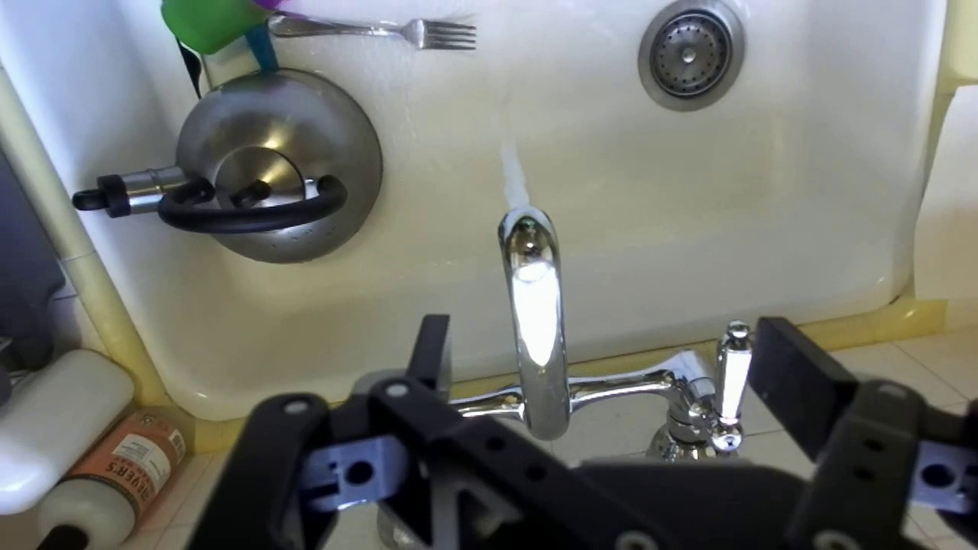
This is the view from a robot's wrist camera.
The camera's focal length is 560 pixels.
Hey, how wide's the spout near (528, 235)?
1.0 in
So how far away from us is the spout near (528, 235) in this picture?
10.5 in
